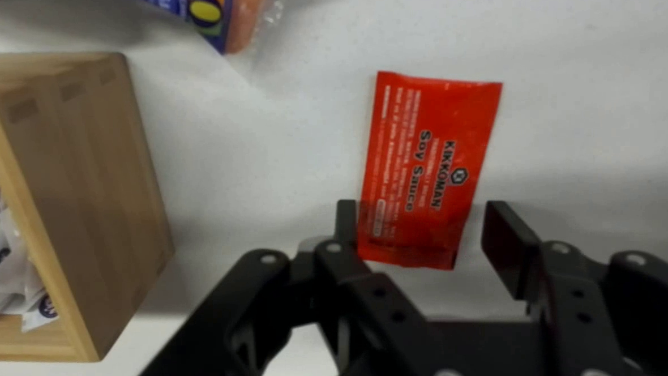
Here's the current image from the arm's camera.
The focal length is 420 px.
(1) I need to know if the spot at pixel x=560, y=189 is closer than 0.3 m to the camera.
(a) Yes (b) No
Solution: a
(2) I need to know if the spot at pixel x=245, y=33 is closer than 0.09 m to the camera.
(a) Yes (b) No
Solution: b
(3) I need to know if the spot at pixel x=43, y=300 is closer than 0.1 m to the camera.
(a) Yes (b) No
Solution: b
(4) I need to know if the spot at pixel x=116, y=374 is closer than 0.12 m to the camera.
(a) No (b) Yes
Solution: a
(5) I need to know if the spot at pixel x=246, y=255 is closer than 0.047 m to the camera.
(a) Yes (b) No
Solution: b
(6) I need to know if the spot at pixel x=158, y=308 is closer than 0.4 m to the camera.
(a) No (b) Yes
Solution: b
